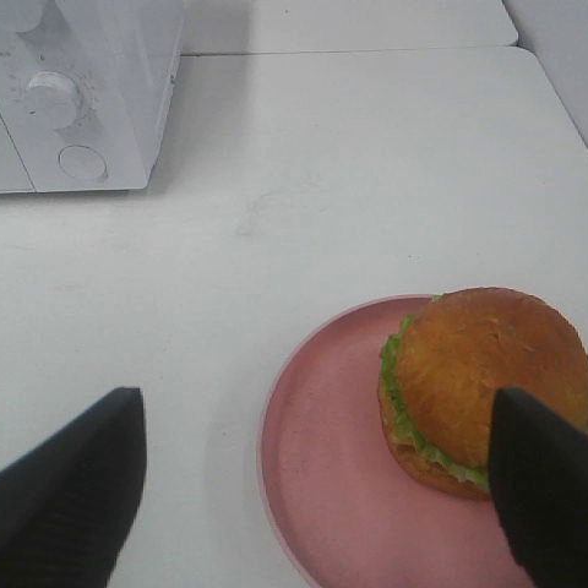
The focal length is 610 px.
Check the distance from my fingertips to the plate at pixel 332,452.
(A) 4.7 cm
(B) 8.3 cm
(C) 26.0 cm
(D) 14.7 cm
(C) 26.0 cm
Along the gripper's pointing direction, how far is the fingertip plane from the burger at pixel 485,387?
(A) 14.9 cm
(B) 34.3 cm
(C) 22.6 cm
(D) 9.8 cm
(A) 14.9 cm
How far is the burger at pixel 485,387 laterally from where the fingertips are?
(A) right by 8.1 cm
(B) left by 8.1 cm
(A) right by 8.1 cm
